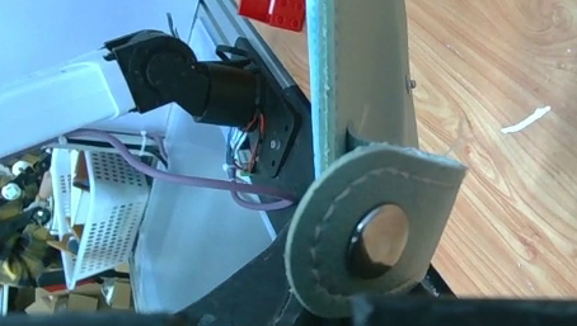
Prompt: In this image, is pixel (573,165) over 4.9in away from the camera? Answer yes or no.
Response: yes

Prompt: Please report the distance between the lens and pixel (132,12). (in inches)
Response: 31.8

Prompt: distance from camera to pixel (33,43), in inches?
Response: 31.2

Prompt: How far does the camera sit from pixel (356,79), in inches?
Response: 3.9

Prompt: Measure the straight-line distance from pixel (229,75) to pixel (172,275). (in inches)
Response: 15.6

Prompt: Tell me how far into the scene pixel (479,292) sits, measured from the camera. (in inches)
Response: 11.8

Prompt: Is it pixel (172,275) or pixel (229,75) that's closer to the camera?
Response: pixel (229,75)

